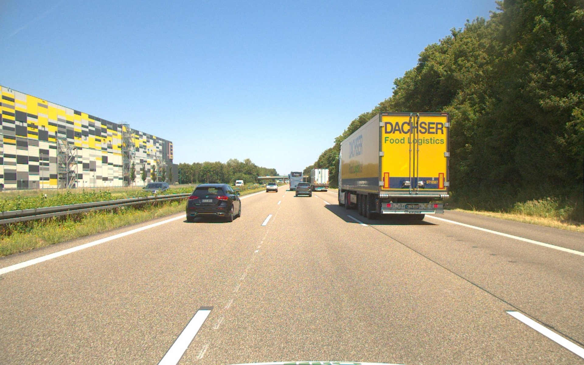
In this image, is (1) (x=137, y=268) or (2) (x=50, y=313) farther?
(1) (x=137, y=268)

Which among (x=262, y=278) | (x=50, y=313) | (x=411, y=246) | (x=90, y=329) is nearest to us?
(x=90, y=329)

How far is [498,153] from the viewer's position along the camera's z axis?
32648 mm

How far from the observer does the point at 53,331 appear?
511 cm

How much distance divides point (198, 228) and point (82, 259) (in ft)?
21.3

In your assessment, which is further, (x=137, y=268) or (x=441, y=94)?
(x=441, y=94)

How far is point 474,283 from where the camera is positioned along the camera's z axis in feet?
24.8

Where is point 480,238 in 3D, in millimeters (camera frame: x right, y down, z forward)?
(5164, 1563, 13810)

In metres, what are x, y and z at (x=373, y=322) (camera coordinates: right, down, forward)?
(0.85, 1.52, 5.47)

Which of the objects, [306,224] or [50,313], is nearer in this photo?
[50,313]

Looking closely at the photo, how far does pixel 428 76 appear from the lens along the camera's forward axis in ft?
171

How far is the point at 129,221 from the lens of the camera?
18160 millimetres

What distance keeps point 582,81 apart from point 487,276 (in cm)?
2000

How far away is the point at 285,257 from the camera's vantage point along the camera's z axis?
10284 mm

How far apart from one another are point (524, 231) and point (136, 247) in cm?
1180

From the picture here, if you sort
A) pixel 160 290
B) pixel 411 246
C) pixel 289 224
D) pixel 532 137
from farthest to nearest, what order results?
1. pixel 532 137
2. pixel 289 224
3. pixel 411 246
4. pixel 160 290

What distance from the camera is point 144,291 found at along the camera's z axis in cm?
693

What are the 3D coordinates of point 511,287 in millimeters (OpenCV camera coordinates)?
(3179, 1521, 7276)

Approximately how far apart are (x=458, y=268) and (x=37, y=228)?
450 inches

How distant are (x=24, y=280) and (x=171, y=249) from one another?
3934 millimetres

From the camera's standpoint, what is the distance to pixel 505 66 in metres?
32.9

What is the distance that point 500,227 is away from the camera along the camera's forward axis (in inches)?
680

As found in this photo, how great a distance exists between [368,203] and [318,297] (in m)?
15.3
